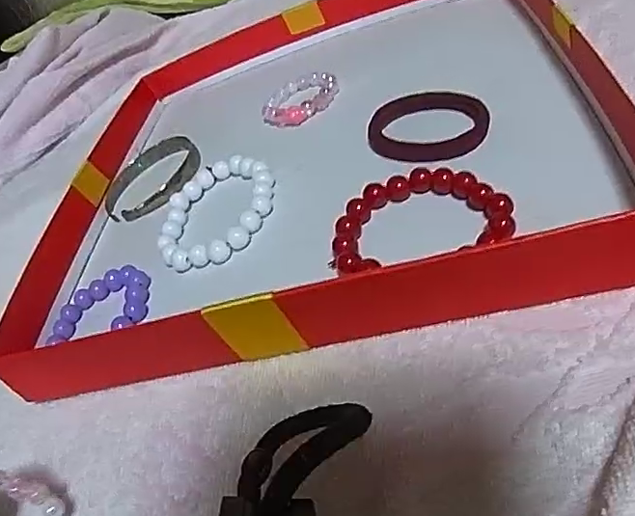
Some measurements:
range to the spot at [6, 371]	221 mm
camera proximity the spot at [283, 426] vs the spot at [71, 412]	The spot at [283, 426]
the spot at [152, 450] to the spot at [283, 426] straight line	67 mm
